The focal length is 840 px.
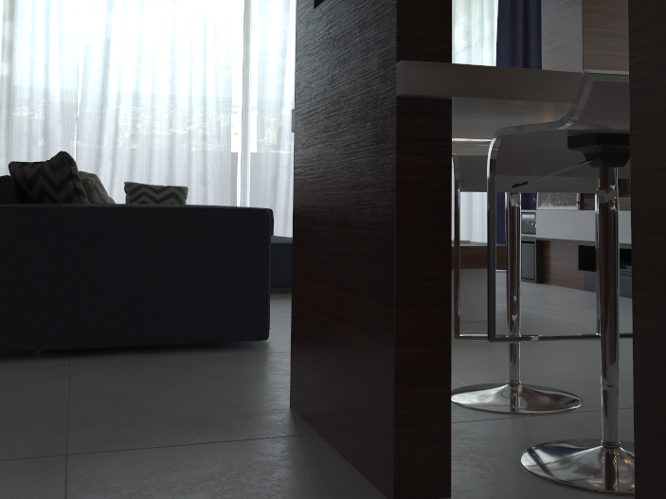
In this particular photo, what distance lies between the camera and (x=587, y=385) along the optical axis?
2437 mm

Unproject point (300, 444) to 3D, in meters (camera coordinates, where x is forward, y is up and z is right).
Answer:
(1.85, -0.41, -0.07)

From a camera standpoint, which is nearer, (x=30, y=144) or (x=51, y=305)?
(x=51, y=305)

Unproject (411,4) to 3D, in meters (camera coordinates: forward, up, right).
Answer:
(1.45, 0.44, 0.14)

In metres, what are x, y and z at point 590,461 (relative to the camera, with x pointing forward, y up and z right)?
(1.65, -0.40, 0.50)

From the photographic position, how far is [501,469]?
1.67 metres

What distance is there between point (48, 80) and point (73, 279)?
3.50 meters

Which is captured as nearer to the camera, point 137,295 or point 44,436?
point 44,436

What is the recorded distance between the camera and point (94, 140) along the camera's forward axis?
19.8ft

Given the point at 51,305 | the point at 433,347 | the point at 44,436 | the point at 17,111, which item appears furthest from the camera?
the point at 17,111

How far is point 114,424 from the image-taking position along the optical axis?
2.01m

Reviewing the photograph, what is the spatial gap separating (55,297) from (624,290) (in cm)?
334

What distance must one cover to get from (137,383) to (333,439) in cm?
85

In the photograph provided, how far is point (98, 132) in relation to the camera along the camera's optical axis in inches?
237

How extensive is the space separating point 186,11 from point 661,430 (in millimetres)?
5926

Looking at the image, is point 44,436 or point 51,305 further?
point 51,305

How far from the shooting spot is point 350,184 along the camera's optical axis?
5.58 ft

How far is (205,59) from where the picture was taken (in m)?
6.19

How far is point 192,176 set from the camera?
6.27 meters

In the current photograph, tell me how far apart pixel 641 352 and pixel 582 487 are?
81cm

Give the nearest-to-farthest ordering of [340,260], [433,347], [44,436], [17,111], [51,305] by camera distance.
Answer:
[433,347], [340,260], [44,436], [51,305], [17,111]

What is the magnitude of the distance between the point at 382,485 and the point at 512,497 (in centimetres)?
23

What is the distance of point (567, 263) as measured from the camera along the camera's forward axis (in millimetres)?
5463
